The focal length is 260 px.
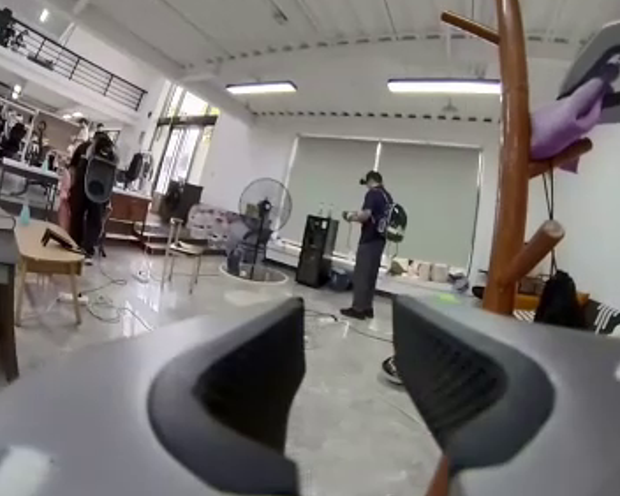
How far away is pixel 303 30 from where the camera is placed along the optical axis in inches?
80.56

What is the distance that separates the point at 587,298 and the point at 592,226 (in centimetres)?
76.2

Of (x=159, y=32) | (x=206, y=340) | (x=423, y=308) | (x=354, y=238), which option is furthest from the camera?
(x=354, y=238)

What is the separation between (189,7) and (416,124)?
3.360 m

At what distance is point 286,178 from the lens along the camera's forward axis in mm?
4349

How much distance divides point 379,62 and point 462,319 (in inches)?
116.77

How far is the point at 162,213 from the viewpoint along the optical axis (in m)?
4.519

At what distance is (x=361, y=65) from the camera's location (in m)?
2.397

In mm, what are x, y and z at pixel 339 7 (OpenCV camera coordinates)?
(176, -1980, 1620)

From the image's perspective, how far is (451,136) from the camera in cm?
325.4

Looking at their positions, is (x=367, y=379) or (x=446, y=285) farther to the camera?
(x=446, y=285)

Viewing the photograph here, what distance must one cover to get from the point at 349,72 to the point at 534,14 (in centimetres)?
205.3

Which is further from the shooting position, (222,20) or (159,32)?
(159,32)

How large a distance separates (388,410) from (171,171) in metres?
5.261

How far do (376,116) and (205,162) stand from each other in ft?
11.400

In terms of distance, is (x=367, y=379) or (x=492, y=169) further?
(x=492, y=169)

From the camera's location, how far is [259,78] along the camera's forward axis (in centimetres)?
308.9

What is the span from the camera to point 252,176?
464.7cm

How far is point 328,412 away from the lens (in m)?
1.427

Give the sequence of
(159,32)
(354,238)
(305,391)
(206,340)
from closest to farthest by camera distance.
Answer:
(206,340) → (305,391) → (159,32) → (354,238)

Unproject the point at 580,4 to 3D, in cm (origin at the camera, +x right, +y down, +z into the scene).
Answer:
(188.3, -157.7, 73.0)

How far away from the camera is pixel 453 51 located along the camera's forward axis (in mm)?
1644

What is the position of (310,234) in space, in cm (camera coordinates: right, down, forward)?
(1.0, -18.1, 381.2)
